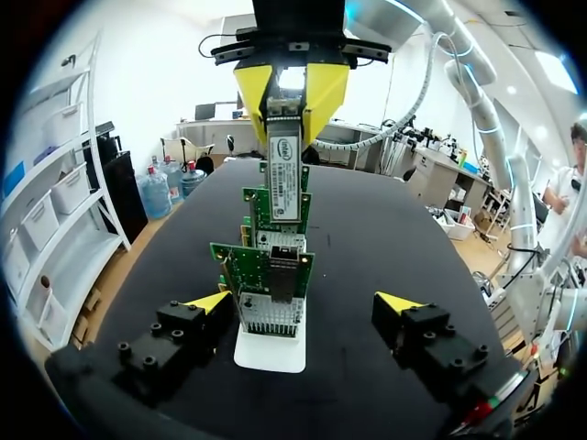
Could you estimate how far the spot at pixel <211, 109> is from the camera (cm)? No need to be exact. 209 centimetres
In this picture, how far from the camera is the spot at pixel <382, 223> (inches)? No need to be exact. 17 inches
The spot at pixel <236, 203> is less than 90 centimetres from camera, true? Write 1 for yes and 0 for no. 1
